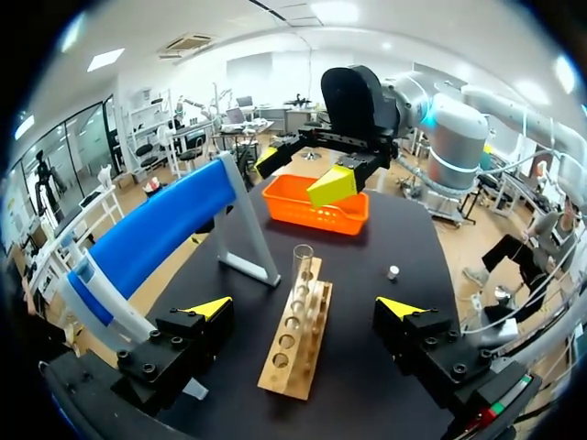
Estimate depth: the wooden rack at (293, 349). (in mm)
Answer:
About 225 mm
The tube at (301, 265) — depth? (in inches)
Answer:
About 8.2 in
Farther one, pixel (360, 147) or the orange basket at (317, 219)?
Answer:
The orange basket at (317, 219)
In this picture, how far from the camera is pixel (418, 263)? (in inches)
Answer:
About 17.7 in
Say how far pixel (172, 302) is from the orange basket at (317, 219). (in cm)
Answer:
About 42.3 cm
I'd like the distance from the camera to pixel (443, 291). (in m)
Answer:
About 0.377 m
